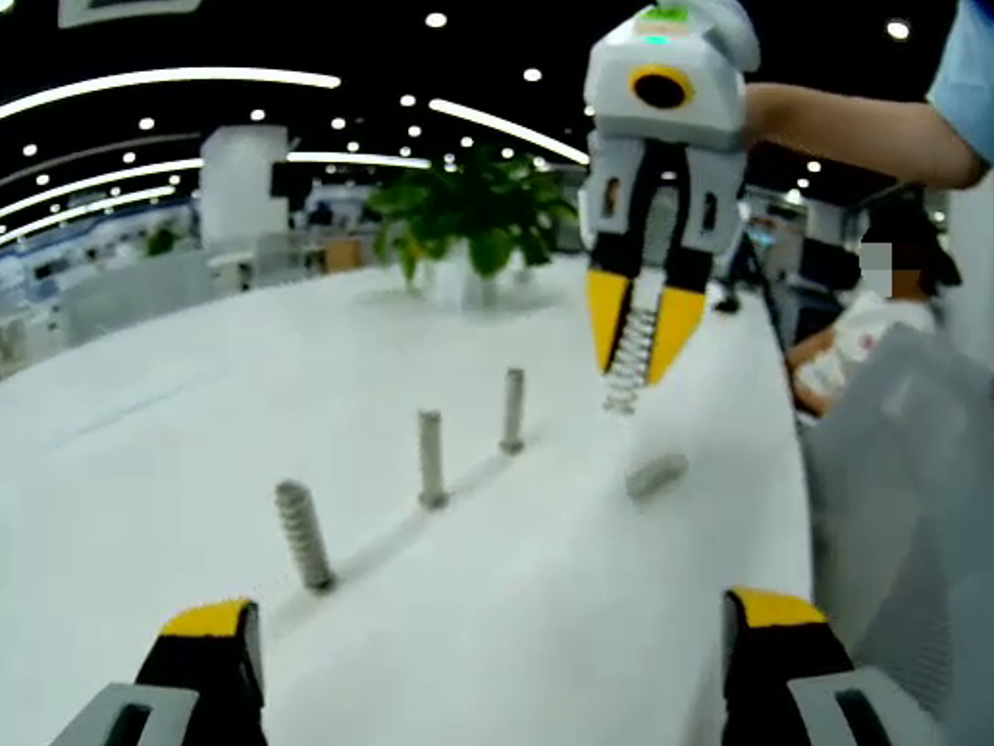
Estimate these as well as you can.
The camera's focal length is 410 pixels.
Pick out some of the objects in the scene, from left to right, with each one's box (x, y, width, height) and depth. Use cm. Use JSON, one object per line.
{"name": "green potted plant", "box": [144, 226, 35, 32], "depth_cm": 201.1}
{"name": "gray metal cylinder", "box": [275, 480, 58, 110], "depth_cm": 14.4}
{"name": "green potted plant", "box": [368, 148, 208, 160], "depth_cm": 60.3}
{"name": "gray metal cylinder", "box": [418, 411, 31, 98], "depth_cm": 22.5}
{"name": "gray metal cylinder", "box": [499, 368, 25, 87], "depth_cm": 28.3}

